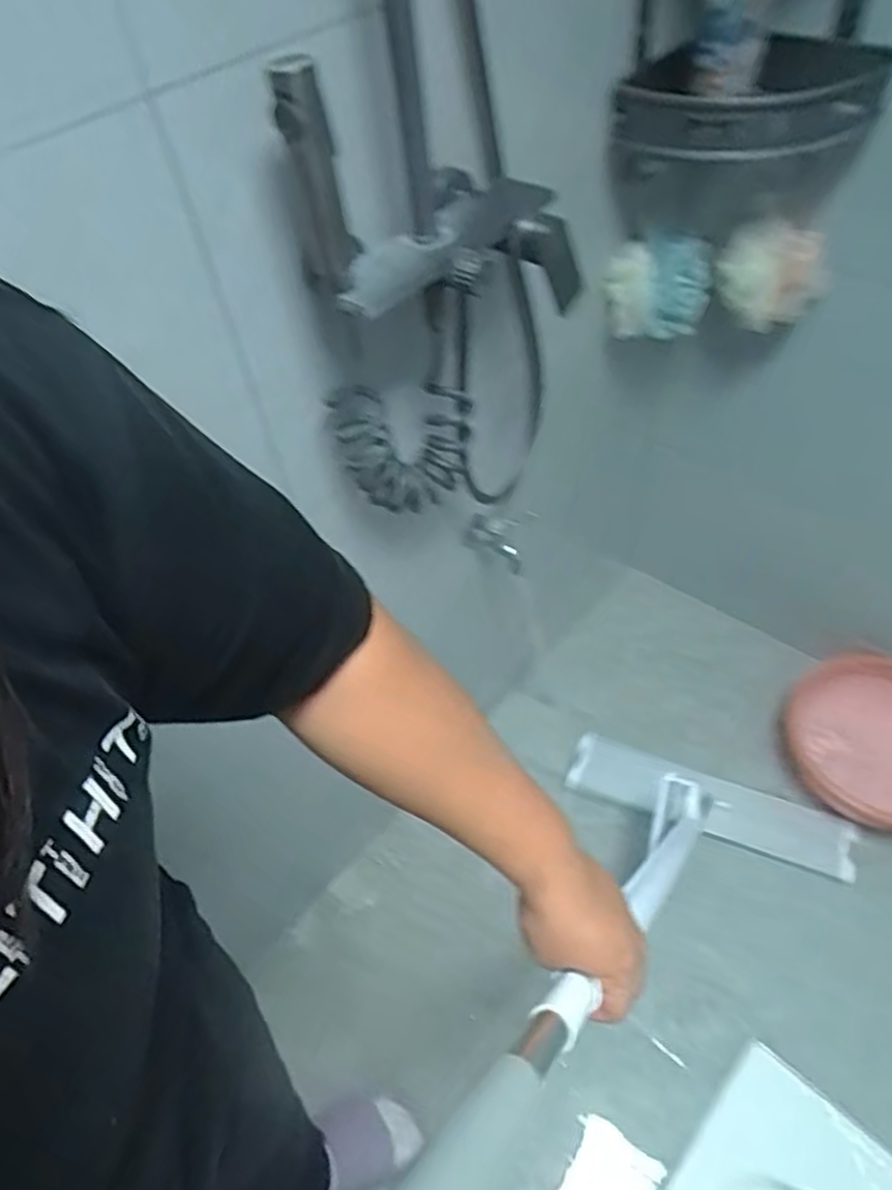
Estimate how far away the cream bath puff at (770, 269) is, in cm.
104.7
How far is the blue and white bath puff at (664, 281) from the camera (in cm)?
108.1
